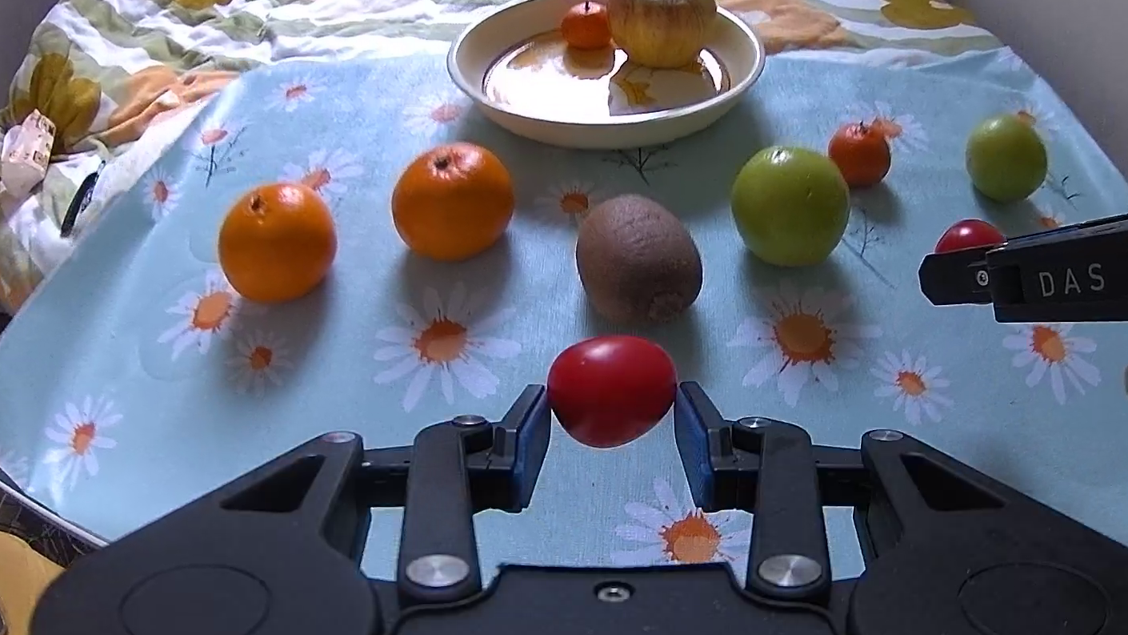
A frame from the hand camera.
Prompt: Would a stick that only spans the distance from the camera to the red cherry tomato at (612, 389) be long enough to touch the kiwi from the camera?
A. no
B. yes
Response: A

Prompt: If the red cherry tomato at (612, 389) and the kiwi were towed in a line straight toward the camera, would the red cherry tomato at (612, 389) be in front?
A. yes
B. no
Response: A

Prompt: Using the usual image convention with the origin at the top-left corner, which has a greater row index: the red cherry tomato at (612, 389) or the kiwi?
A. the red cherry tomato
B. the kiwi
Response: A

